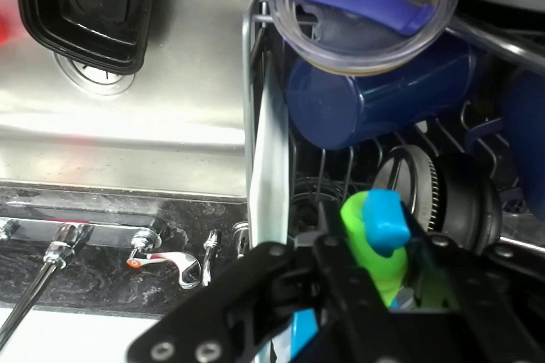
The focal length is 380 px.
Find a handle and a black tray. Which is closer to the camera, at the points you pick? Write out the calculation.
Handle: pixel (404, 16), depth: about 17.2 cm
Black tray: pixel (92, 26), depth: about 51.5 cm
Compare the depths: 17.2 < 51.5
Closer to the camera: handle
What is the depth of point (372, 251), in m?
0.138
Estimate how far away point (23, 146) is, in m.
0.603
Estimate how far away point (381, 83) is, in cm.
20.8
